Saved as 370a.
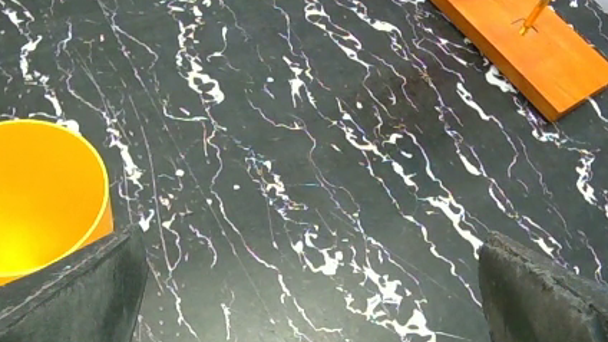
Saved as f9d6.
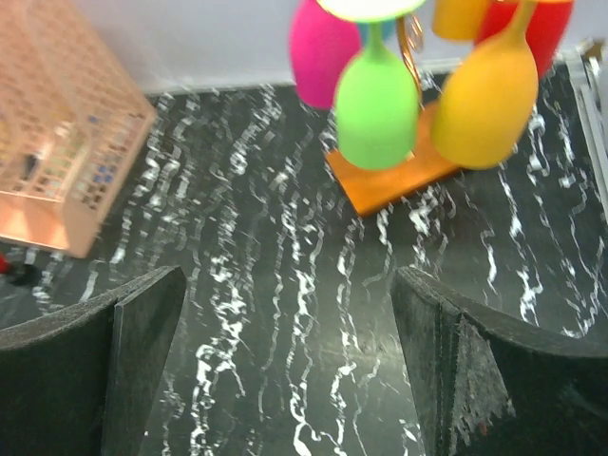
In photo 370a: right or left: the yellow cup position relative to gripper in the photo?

left

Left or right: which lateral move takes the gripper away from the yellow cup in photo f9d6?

left

